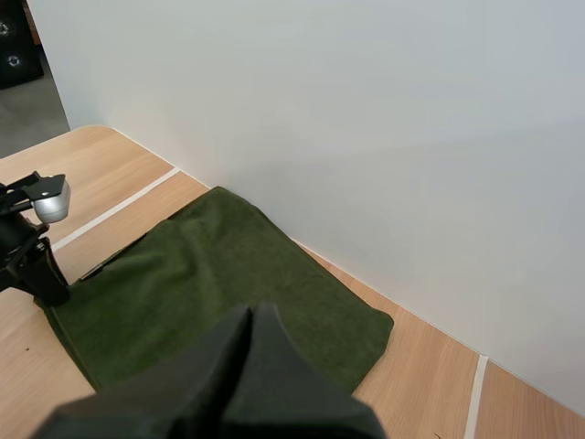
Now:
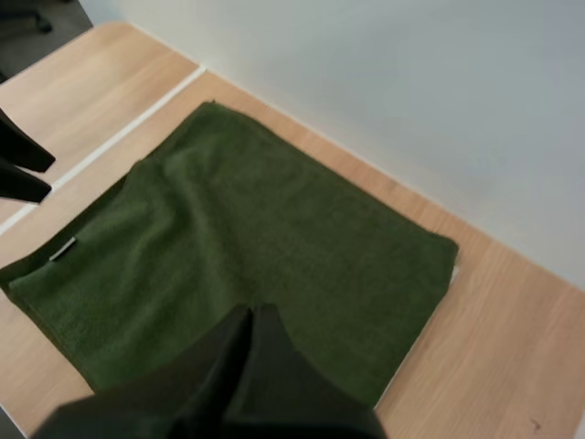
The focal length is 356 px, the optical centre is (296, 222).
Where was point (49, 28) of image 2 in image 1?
out of view
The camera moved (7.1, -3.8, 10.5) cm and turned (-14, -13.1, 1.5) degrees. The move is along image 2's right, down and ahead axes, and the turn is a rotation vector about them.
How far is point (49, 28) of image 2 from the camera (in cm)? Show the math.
Same point in image 1: out of view, so can't triangulate
Estimated depth: about 170.7 cm
